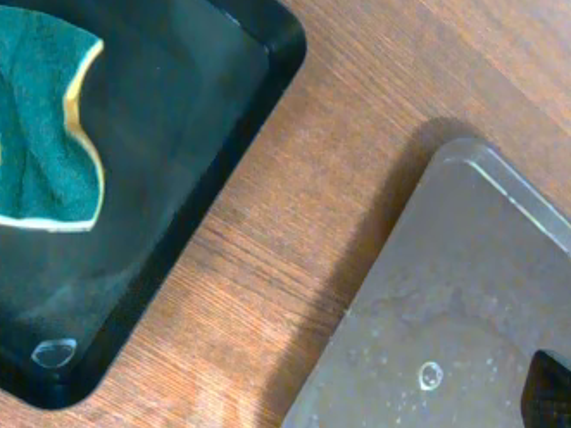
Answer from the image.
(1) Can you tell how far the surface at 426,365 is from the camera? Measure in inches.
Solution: Depth: 16.8 inches.
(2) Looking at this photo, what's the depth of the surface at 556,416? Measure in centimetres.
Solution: Roughly 9.1 centimetres from the viewpoint.
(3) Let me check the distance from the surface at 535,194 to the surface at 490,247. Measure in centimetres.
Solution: It's about 6.1 centimetres.
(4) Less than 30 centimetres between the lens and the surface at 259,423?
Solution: Nope.
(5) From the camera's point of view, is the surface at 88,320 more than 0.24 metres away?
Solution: Yep.
